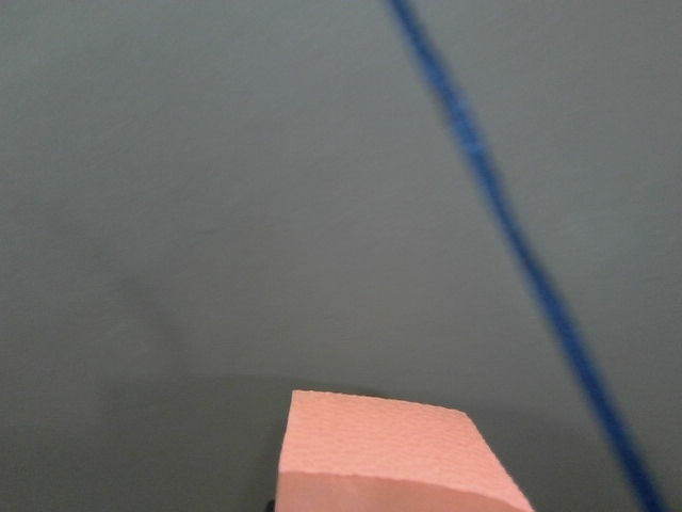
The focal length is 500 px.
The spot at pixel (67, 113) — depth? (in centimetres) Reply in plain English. The spot at pixel (67, 113) sits 21 centimetres from the camera.
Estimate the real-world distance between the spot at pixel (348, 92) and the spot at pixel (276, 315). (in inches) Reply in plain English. The distance separating the spot at pixel (348, 92) and the spot at pixel (276, 315) is roughly 4 inches.
